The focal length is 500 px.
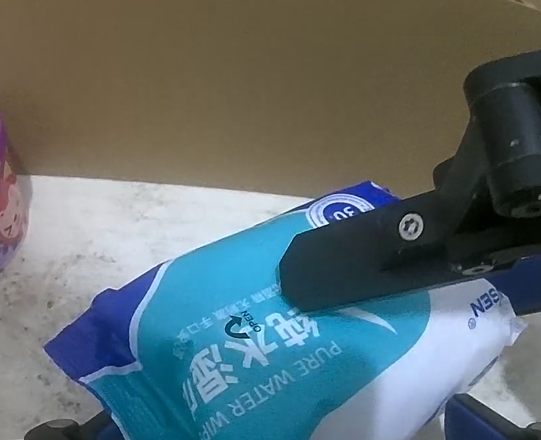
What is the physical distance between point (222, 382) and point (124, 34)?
122mm

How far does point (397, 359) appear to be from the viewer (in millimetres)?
114

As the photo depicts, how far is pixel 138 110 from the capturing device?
0.19 meters

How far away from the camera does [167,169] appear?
0.21 m

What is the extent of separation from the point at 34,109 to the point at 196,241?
88 millimetres

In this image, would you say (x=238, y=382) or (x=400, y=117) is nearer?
(x=238, y=382)

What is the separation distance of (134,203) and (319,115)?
0.283 ft

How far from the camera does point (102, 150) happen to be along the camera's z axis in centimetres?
20.4

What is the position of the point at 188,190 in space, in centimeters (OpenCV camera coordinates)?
(-3.6, -1.3, 21.8)

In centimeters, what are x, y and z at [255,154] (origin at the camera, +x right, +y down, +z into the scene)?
(-0.6, -2.7, 20.4)

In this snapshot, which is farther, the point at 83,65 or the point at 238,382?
the point at 83,65

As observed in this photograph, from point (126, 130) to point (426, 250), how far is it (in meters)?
0.14

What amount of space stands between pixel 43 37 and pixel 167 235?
0.308 feet

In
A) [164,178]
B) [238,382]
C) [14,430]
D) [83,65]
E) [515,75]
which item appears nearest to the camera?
[515,75]

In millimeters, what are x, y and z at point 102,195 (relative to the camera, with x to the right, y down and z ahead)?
(-73, -12, 211)

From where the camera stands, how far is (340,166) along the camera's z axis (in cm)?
20.7

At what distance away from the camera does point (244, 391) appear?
0.11m

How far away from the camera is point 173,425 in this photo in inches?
4.37

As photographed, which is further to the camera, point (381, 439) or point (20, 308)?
point (20, 308)

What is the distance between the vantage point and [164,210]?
0.21 metres

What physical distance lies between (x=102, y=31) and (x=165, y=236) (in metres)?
0.09

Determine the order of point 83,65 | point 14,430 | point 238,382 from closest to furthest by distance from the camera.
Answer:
point 238,382
point 14,430
point 83,65

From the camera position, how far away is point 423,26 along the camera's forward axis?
0.16 metres
